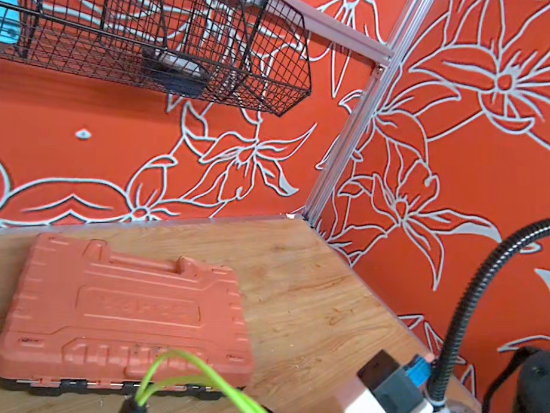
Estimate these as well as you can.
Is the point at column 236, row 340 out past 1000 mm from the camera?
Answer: no
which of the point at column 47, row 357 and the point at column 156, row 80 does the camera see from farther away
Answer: the point at column 156, row 80
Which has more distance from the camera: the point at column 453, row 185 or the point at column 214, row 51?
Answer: the point at column 453, row 185
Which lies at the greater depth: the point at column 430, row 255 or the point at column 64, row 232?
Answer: the point at column 430, row 255
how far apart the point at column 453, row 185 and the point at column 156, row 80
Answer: roughly 601 mm
